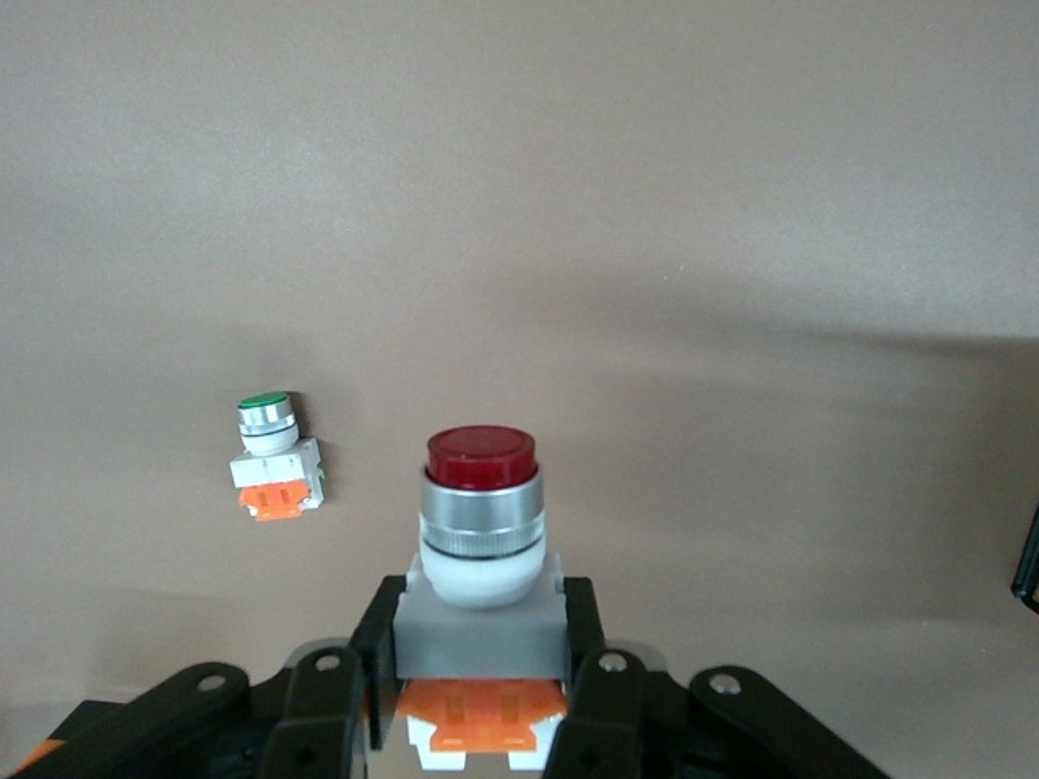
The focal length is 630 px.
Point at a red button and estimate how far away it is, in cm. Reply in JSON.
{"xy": [481, 455], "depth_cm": 12.9}
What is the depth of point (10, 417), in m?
0.34
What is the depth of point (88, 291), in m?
0.32
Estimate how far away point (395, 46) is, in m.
0.30
